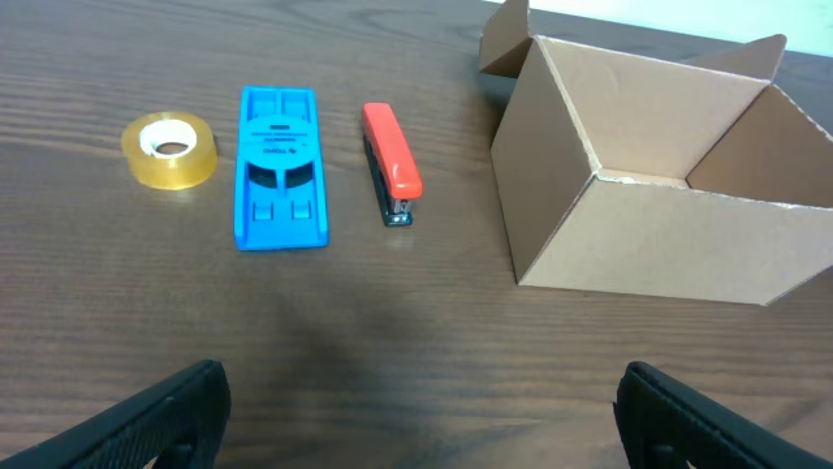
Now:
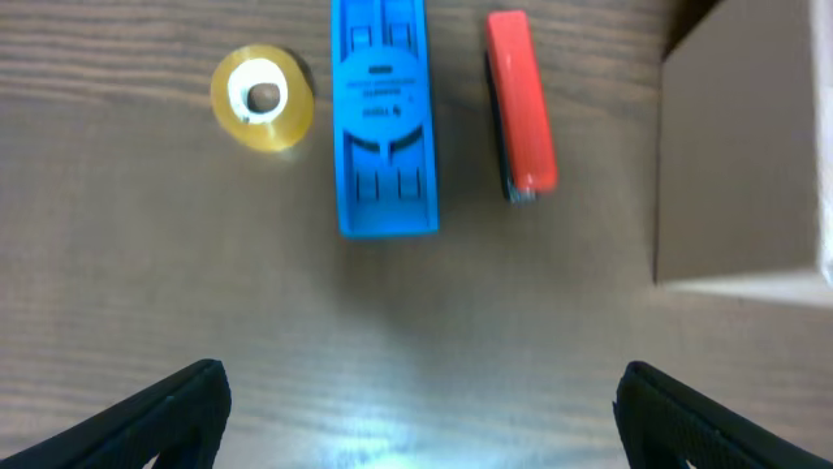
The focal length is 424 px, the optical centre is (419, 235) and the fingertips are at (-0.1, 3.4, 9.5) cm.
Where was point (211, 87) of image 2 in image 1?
[122, 136]
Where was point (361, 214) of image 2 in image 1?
[255, 231]
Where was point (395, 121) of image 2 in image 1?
[291, 157]
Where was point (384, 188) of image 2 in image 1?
[278, 212]
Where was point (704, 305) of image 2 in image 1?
[560, 298]
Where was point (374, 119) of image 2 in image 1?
[273, 155]
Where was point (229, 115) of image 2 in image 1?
[136, 152]
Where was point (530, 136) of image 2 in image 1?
[400, 162]
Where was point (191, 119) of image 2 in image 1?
[93, 165]
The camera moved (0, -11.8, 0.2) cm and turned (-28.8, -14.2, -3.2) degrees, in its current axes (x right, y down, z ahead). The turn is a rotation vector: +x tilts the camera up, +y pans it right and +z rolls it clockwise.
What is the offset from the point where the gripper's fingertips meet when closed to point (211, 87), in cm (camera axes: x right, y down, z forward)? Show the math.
In image 1: (122, 136)
Lens distortion: small
Without the rotation = (122, 136) rotated by (28.8, 14.2, 3.2) degrees = (213, -124)
Shift in y = -124 - 87 = -211 px
Pixels from centre = -124 - 235 = -359 px
Depth = (focal length * move down - pixels from centre * move ahead) / shift = (424 * (-11.8) - (-359) * 0.2) / (-211) = (-5003.2 - (-71.8)) / (-211) = -4931.4 / (-211) = 23.4 cm
Right of the camera = (x - centre x) * depth / focal length = (211 - 419) * 23.4 / 424 = -11.5 cm
Down from the camera = (y - centre y) * depth / focal length = (87 - 235) * 23.4 / 424 = -8.2 cm
From the fingertips = (right, down, depth) - fingertips = (-11.5, -8.2, 23.4) - (-0.1, 3.4, 9.5) = (-11.4, -11.6, 13.9) cm
If I closed now, would that point be between the fingertips? no
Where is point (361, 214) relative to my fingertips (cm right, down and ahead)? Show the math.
In image 1: (255, 231)
Lens distortion: small
Without the rotation = (255, 231) rotated by (28.8, 14.2, 3.2) degrees = (361, -3)
Shift in y = -3 - 214 = -217 px
Pixels from centre = -3 - 235 = -238 px
Depth = (focal length * move down - pixels from centre * move ahead) / shift = (424 * (-11.8) - (-238) * 0.2) / (-217) = (-5003.2 - (-47.6)) / (-217) = -4955.6 / (-217) = 22.8 cm
Right of the camera = (x - centre x) * depth / focal length = (361 - 419) * 22.8 / 424 = -3.1 cm
Down from the camera = (y - centre y) * depth / focal length = (214 - 235) * 22.8 / 424 = -1.1 cm
From the fingertips = (right, down, depth) - fingertips = (-3.1, -1.1, 22.8) - (-0.1, 3.4, 9.5) = (-3.0, -4.5, 13.3) cm
If I closed now, would that point be between the fingertips? no
